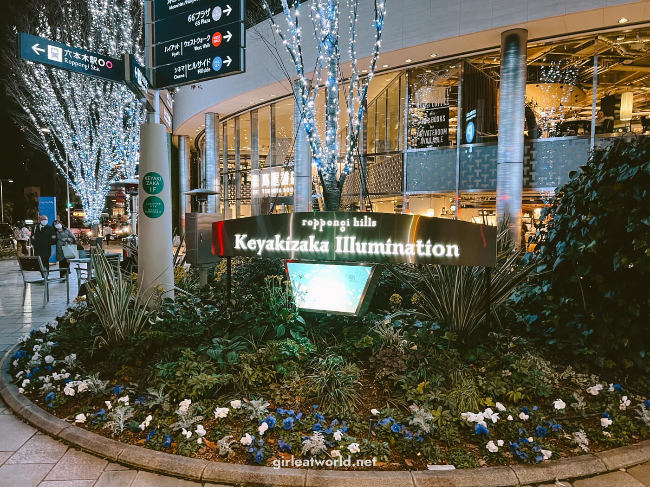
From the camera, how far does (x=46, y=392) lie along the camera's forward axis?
381 cm

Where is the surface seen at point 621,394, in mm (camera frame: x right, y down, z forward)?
(2597, 1328, 3549)

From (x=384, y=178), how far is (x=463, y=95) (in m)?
3.33

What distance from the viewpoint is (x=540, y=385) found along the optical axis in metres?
3.51

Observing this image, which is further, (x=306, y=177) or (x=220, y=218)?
(x=306, y=177)

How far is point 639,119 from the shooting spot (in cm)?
959

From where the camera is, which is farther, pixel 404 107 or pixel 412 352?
pixel 404 107

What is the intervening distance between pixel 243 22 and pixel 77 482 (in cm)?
459

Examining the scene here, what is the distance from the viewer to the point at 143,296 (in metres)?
5.15

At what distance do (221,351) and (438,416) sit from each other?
202cm

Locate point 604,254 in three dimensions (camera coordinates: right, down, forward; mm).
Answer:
(2708, 106, 3928)

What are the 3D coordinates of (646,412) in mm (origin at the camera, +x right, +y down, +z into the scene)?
(2591, 1364, 3264)

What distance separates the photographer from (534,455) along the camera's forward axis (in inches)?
110

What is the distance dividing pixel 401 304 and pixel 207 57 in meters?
3.90

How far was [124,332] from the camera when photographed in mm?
4301

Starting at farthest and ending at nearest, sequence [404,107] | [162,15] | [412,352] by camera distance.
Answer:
[404,107] → [162,15] → [412,352]

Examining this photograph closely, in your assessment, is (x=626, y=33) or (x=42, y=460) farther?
(x=626, y=33)

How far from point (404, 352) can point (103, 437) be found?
8.57 feet

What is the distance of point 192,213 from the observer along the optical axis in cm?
734

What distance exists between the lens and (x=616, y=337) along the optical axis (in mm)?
3752

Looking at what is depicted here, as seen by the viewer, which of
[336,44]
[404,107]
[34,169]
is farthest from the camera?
[34,169]

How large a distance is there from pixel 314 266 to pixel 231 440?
83.3 inches

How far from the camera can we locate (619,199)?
3.75 meters
